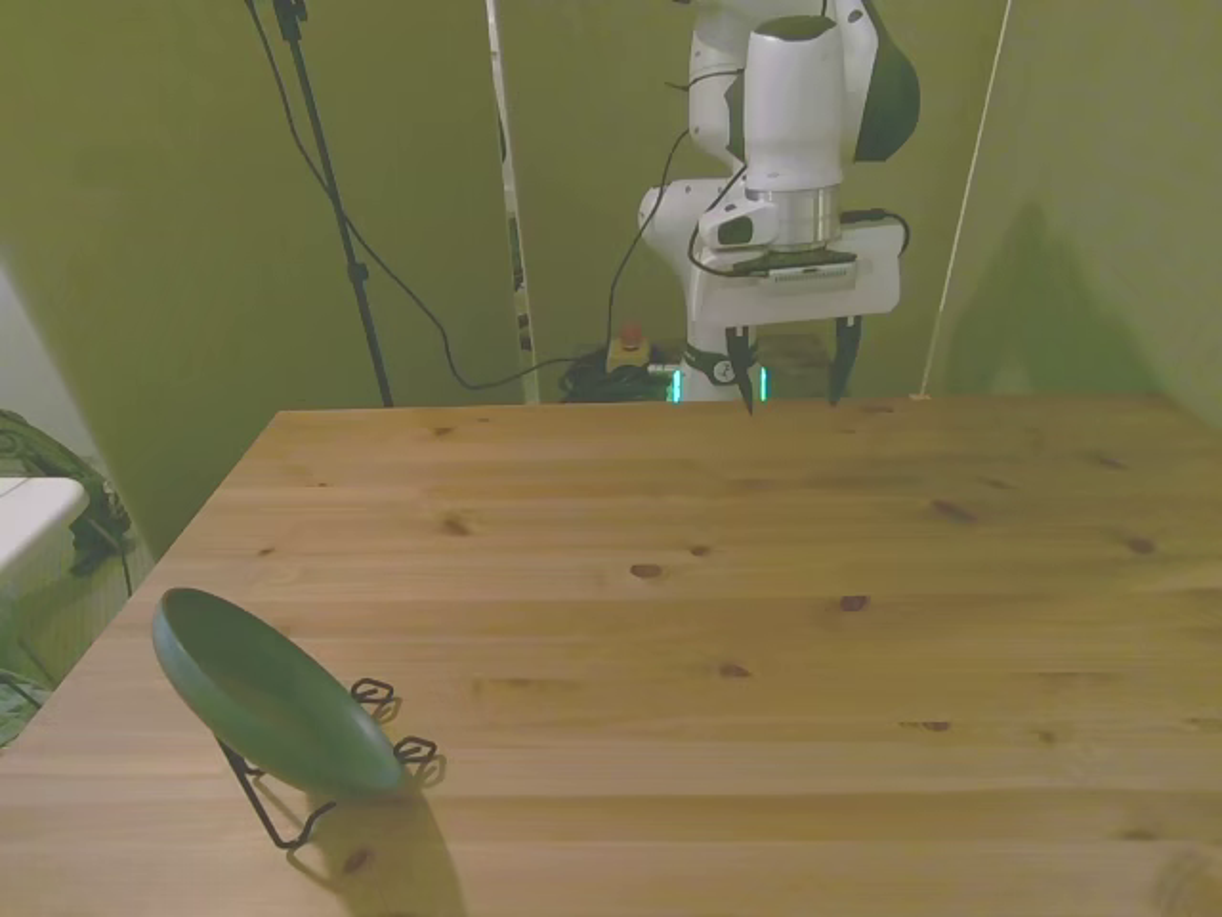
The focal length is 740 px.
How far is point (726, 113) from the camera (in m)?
0.681
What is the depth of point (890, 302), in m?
0.700
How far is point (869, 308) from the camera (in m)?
0.704
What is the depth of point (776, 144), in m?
0.620
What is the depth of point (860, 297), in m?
0.699
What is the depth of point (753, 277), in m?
0.695
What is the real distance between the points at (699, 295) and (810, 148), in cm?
15.6
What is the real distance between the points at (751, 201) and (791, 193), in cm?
3.8
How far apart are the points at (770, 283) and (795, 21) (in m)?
0.213
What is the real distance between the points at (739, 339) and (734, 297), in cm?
4.5
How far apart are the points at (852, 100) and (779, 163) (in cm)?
11.5
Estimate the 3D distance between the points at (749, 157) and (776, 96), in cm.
5.9
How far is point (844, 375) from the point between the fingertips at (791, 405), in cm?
6.2
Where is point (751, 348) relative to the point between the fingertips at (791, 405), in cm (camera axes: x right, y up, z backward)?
-4.9, 5.4, 4.0
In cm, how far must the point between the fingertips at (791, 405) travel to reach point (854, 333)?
9.7
